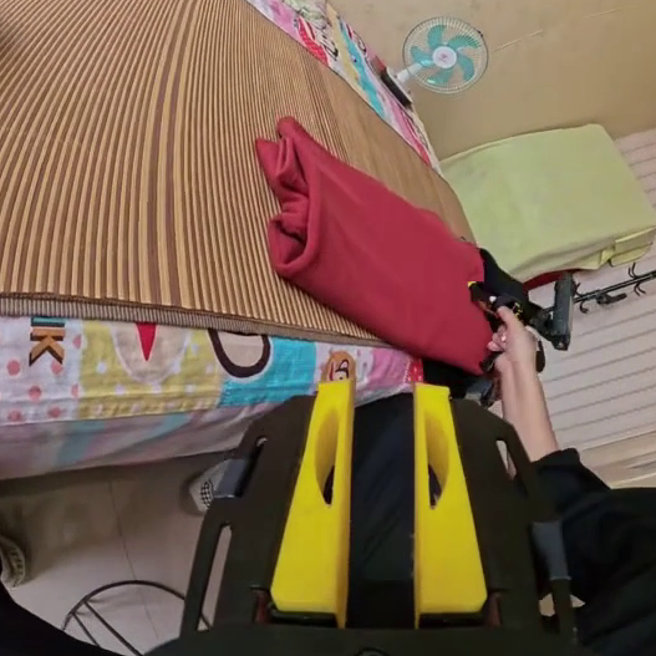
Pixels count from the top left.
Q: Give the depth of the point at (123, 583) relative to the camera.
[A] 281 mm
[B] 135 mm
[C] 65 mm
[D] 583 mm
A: [D] 583 mm
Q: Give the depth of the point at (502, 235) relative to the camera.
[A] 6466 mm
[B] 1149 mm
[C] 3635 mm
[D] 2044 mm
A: [D] 2044 mm
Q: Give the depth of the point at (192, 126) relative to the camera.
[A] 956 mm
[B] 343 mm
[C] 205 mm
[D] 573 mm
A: [B] 343 mm
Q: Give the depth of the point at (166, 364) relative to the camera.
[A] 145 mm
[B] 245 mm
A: [B] 245 mm
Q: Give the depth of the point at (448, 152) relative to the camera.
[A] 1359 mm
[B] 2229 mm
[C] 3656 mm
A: [B] 2229 mm
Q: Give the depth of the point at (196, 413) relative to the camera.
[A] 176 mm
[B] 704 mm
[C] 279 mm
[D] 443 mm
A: [C] 279 mm
